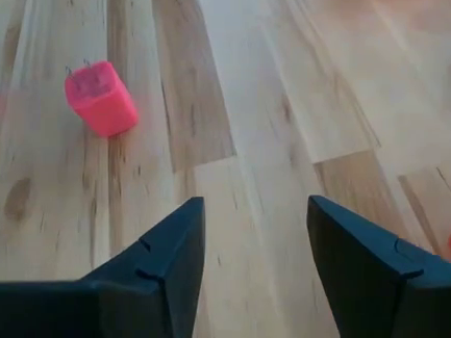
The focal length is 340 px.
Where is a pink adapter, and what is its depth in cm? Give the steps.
Location: (100, 102)
Opposite edges: (83, 68), (116, 134)
Size in pixels = sqrt((116 - 83)^2 + (134 - 68)^2) = 74 px
Actual size: about 4.9 cm
Depth = focal length * actual size / size in pixels = 340 * 4.9 / 74 = 22.5 cm
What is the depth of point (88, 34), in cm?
30.6
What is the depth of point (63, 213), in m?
0.22
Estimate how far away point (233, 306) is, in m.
0.18
